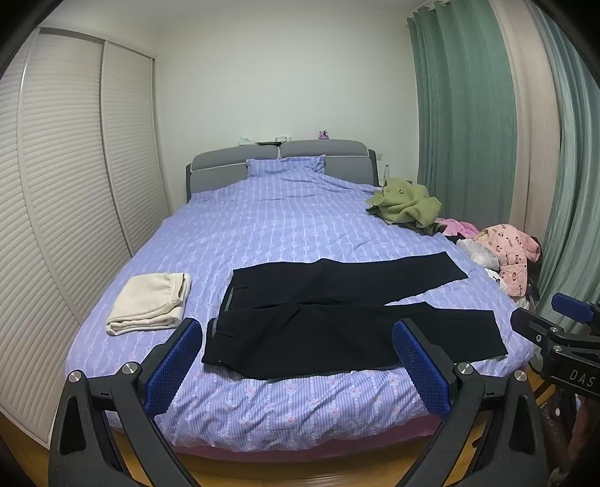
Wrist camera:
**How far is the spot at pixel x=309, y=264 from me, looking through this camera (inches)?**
Roughly 33.1 inches.

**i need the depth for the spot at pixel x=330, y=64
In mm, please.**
Roughly 1804 millimeters.

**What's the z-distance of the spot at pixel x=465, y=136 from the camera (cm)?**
Roughly 136.4 centimeters.

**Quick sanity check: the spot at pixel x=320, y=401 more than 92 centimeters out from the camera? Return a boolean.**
False

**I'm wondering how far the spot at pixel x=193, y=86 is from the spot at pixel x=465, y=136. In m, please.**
Roughly 2.706 meters.

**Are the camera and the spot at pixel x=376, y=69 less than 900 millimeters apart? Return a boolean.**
False

